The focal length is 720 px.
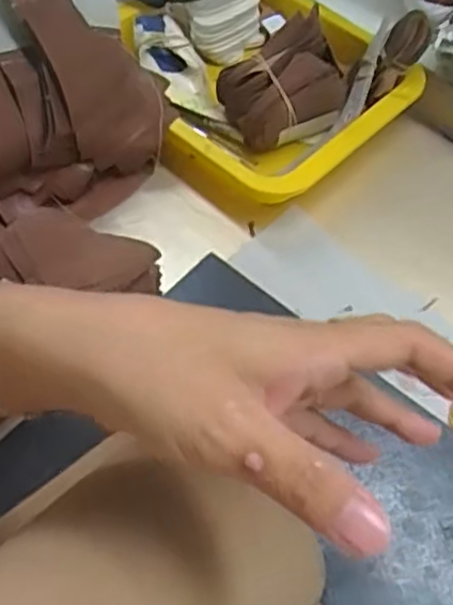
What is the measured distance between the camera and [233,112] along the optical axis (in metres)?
0.555

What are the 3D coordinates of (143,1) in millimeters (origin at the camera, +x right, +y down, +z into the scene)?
(-73, -265, 616)

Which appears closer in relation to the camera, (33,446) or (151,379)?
(151,379)

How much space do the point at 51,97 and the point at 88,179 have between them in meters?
0.071

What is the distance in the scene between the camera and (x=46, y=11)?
50.9 cm

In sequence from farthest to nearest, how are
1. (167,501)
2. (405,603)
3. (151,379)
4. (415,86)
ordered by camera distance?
(415,86), (405,603), (167,501), (151,379)

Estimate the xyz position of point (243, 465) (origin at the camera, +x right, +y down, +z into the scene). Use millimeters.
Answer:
(5, 48, 220)

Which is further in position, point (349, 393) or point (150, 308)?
point (349, 393)

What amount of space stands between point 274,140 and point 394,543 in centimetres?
30.4

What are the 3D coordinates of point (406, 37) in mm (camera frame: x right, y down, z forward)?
(139, -205, 535)

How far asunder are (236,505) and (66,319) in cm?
9.7

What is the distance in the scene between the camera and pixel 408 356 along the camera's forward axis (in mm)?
244

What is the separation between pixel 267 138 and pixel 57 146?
15.8cm

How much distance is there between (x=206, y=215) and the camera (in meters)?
0.557

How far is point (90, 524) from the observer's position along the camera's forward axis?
287 mm

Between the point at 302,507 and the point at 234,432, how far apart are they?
0.097ft

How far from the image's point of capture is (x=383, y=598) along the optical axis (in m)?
0.386

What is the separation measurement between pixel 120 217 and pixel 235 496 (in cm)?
31.5

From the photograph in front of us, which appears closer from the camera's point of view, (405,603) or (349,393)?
(349,393)

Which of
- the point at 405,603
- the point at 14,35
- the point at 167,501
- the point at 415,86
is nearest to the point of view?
the point at 167,501

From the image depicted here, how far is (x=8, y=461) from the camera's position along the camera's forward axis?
1.390 ft

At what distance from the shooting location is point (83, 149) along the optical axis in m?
0.528

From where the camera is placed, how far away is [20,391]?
0.269 meters
